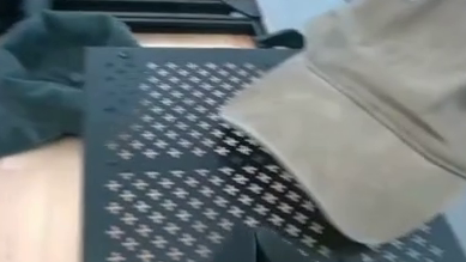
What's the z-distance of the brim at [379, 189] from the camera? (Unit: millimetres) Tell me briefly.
The brim at [379, 189] is at a depth of 246 millimetres.
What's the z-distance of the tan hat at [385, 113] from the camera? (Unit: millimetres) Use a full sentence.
The tan hat at [385, 113] is at a depth of 260 millimetres.
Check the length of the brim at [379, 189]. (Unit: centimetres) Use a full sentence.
In real life, the brim at [379, 189] is about 14.9 centimetres long.
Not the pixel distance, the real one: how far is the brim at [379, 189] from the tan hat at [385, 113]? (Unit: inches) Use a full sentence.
The direct distance between the brim at [379, 189] and the tan hat at [385, 113] works out to 2.2 inches.
